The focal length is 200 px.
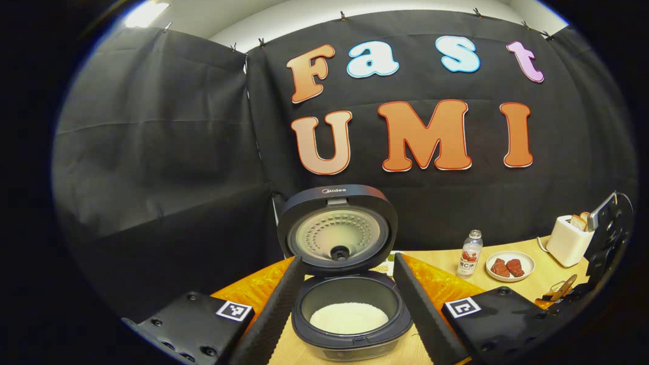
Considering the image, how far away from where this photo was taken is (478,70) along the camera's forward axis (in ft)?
1.563

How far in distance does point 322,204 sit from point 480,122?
0.690 m

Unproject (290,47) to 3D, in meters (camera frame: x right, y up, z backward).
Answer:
(-0.220, 0.872, -0.870)

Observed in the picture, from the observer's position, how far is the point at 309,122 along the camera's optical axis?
90.2 centimetres

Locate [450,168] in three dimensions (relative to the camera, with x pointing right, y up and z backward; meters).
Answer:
(0.479, 0.056, -0.639)

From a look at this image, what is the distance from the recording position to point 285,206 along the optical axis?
34.8 cm

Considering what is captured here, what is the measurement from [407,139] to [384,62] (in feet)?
1.317

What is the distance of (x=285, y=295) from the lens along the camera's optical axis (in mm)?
105

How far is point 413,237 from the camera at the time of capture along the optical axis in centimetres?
76.9

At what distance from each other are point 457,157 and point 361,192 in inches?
21.43

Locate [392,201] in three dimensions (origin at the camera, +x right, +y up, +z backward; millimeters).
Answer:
(286, -92, -790)

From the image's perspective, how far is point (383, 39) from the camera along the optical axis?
2.092ft

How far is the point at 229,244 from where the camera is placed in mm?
774

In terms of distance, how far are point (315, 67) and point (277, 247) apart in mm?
1124

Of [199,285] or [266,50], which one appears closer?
[199,285]

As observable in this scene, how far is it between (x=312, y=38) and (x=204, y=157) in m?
0.886

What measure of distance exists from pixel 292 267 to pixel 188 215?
0.707 m

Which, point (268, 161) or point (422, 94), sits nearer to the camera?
point (422, 94)

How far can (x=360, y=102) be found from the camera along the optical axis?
2.508ft

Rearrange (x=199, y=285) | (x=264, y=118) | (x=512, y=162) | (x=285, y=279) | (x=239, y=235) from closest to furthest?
(x=285, y=279) < (x=512, y=162) < (x=199, y=285) < (x=239, y=235) < (x=264, y=118)

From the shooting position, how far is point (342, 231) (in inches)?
15.28

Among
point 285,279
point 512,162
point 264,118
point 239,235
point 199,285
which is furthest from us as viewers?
point 264,118

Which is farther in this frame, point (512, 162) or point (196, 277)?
point (196, 277)
